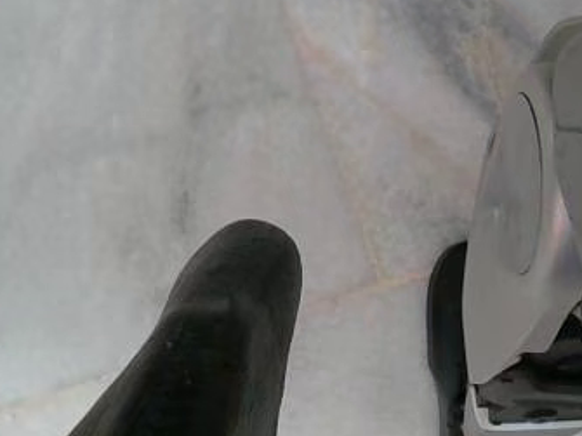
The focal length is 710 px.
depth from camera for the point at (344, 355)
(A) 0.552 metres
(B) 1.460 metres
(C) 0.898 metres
(A) 0.552 metres
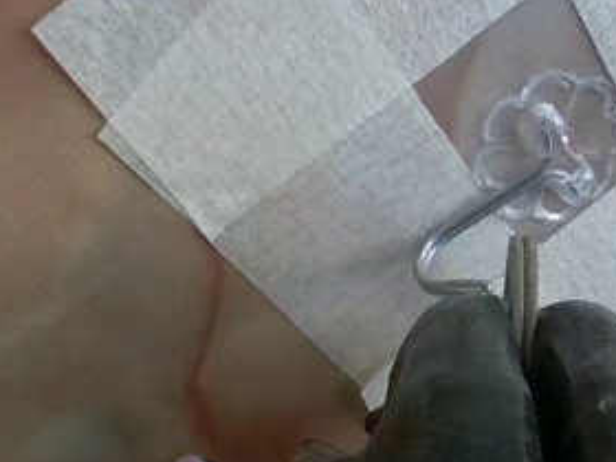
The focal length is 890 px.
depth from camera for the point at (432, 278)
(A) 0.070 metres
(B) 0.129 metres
(B) 0.129 metres
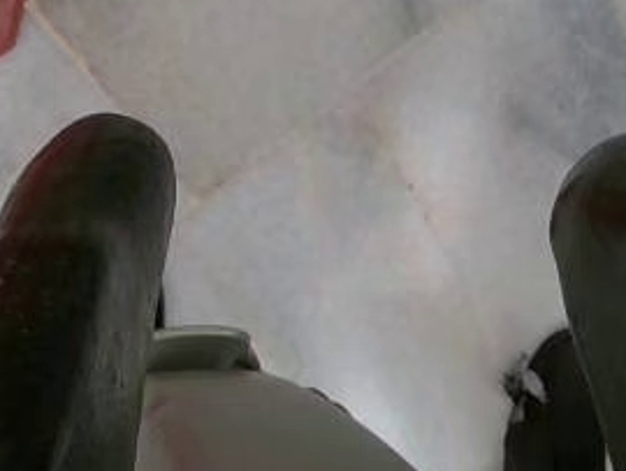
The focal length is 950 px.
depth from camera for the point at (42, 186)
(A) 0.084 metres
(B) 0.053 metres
(A) 0.084 metres
